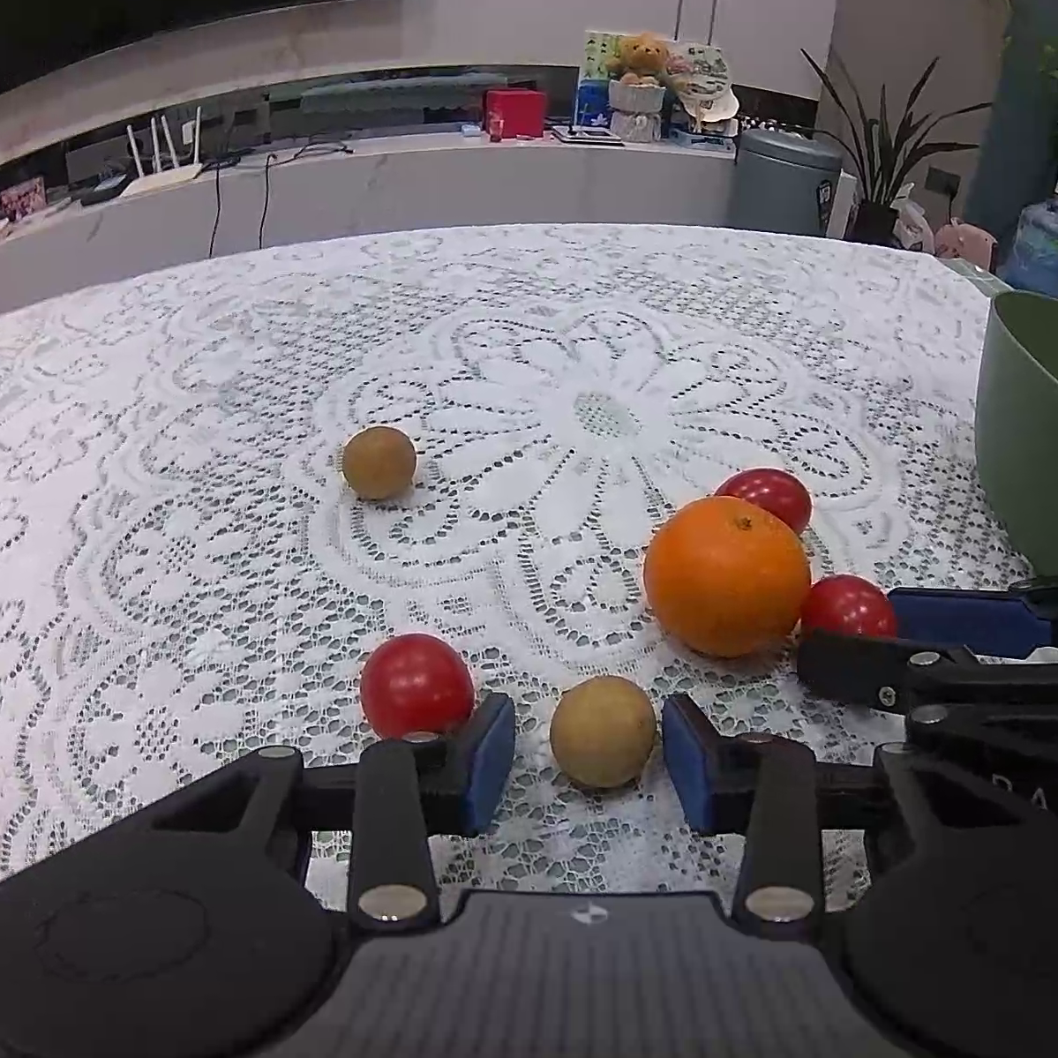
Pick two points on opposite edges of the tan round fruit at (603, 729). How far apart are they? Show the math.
True span ~ 2.7 cm
Opposite edges: (603, 676), (603, 788)
Span in the image = 788 - 676 = 112 px
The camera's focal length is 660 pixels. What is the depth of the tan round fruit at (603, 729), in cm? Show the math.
Distance from the camera = focal length * true span / span in the image = 660 * 2.7 / 112 = 15.9 cm
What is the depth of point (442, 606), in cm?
19.8
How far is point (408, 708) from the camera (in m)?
0.148
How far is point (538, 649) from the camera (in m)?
0.189
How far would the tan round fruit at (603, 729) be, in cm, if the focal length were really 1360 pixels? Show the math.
Distance from the camera = focal length * true span / span in the image = 1360 * 2.7 / 112 = 32.8 cm
